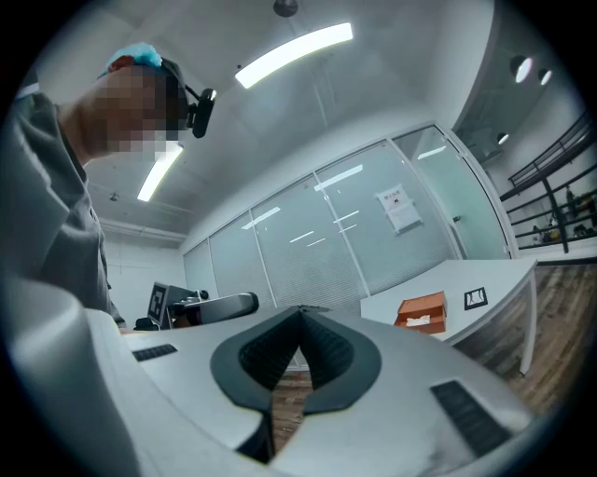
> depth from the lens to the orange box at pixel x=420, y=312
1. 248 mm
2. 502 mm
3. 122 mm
2. 502 mm
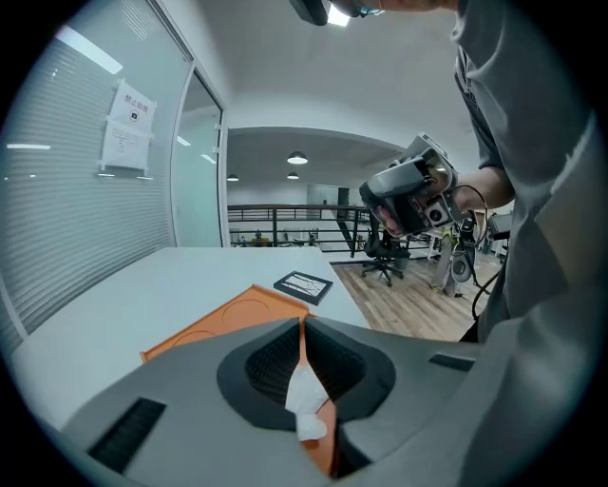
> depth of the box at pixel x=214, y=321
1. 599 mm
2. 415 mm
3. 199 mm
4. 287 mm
3. 199 mm
